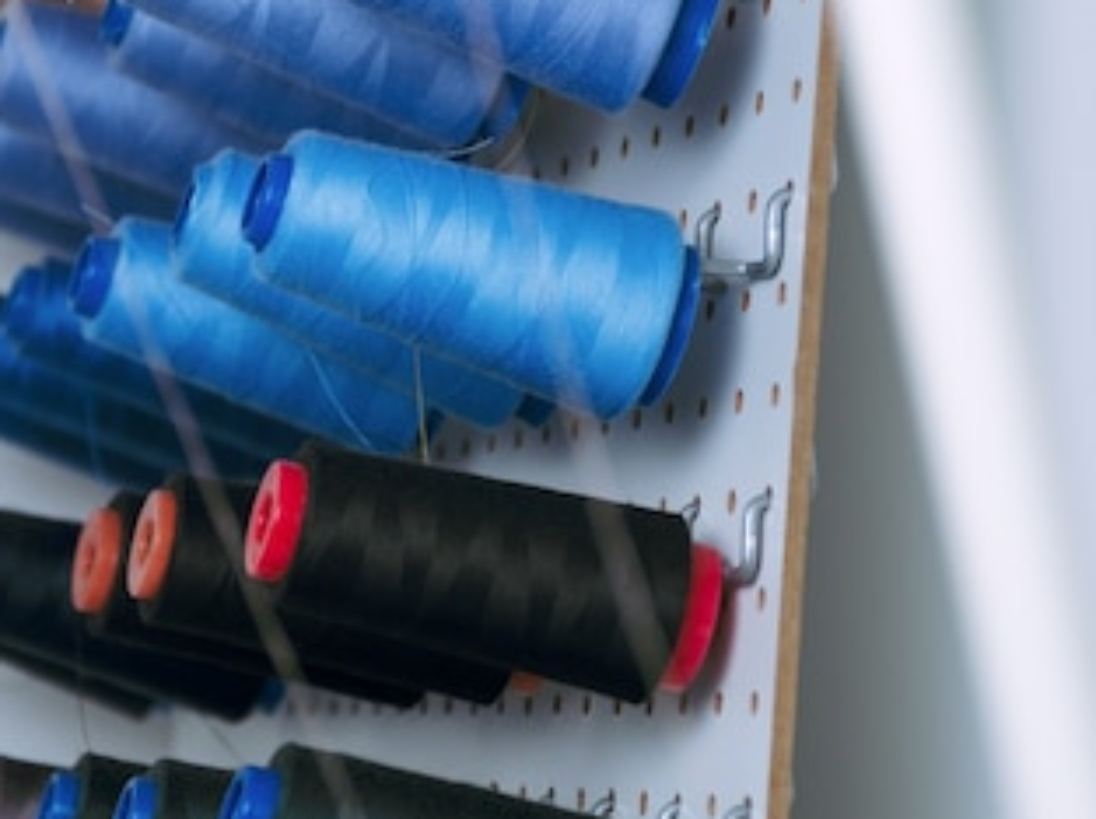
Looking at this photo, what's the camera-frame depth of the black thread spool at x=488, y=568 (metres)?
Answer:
~1.016 metres.
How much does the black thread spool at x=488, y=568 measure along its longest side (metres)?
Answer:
~0.112 metres.
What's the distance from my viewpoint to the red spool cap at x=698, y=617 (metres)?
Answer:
~1.009 metres.
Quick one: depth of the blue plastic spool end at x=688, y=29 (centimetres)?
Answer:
~105.8 centimetres.
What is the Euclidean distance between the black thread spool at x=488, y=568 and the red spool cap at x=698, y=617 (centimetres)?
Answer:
~5.1 centimetres.
